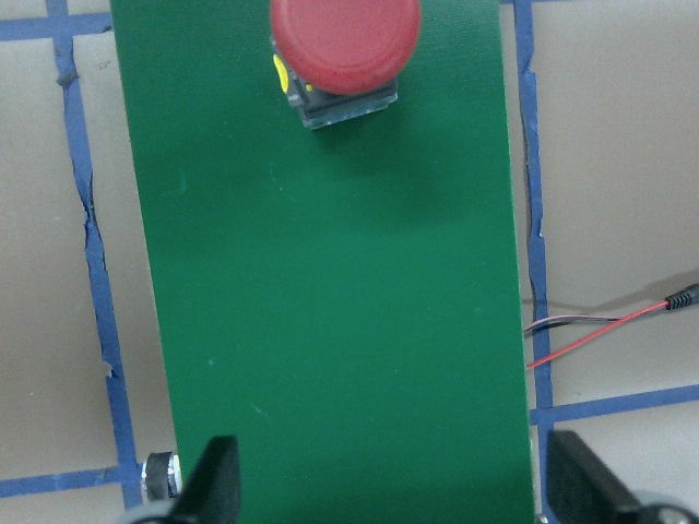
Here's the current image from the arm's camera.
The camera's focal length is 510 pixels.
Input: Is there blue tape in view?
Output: Yes, strips of blue tape run across the surface.
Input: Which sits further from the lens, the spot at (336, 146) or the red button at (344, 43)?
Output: The spot at (336, 146)
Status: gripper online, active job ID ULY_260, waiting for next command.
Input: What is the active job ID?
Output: The active job ID is ULY_260.
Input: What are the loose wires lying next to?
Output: The right edge of the green board
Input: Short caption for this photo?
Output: Push button on a green board
